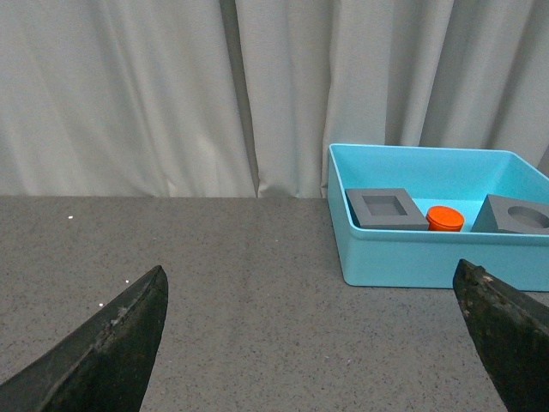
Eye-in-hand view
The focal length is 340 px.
[request] Approach-axis distance from fingertips to the square-recess gray cube at pixel [378, 208], please. Give it in m. Leave out the unit.
[reply] 0.335
[request] Forward distance along the gripper's pointing direction, fingertips to the orange cylinder in m? Leave out the unit.
[reply] 0.302
[request] Which side of the fingers is the orange cylinder on, and how far over in m? Leave out the unit. Count right as positive.
[reply] 0.212
[request] Which way is the square-recess gray cube at pixel [378, 208], left or right of the gripper jaws?
[reply] right
